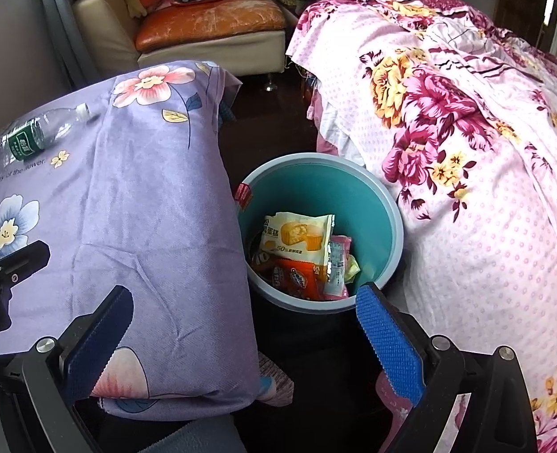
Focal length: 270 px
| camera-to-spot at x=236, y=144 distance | 108 cm. |
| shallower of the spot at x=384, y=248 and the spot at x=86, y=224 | The spot at x=86, y=224. |
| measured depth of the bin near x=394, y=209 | 36 cm. |
